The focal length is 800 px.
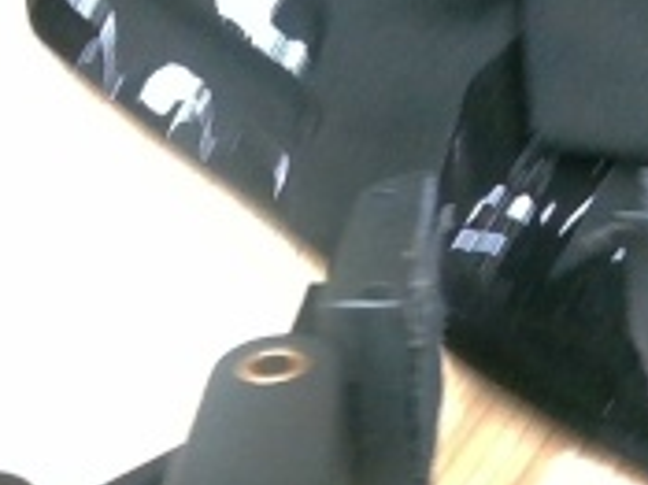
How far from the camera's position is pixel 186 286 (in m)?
0.128

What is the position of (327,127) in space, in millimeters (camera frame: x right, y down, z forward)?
(1, -18, 126)

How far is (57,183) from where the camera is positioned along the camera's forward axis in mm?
137

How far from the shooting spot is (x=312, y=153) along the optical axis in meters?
0.124

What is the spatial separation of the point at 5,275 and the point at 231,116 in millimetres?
42

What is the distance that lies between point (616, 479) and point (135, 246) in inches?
3.16

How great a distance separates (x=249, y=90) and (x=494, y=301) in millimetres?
51

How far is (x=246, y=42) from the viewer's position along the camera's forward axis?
13.4 centimetres

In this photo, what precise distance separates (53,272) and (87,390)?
0.77 inches

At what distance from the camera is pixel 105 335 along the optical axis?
0.417 ft

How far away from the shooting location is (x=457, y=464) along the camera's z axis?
10.7 centimetres

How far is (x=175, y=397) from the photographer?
0.392 ft

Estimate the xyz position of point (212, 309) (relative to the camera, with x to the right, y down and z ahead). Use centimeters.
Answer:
(-1.6, 1.0, 12.4)

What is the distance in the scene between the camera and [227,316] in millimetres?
121

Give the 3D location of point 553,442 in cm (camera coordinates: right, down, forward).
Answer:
(3.1, 2.7, 10.4)

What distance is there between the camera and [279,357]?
7.4cm
